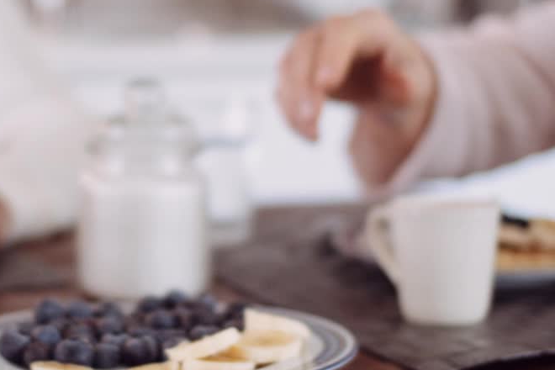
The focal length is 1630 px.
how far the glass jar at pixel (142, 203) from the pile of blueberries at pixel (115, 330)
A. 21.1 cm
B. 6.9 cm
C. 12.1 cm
A. 21.1 cm

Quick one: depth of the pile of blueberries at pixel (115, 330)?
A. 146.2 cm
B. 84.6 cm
B. 84.6 cm

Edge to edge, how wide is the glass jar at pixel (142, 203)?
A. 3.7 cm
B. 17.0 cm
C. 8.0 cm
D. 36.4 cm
C. 8.0 cm

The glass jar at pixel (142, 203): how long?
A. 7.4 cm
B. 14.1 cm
B. 14.1 cm

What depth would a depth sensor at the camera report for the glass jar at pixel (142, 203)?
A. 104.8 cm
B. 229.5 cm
A. 104.8 cm

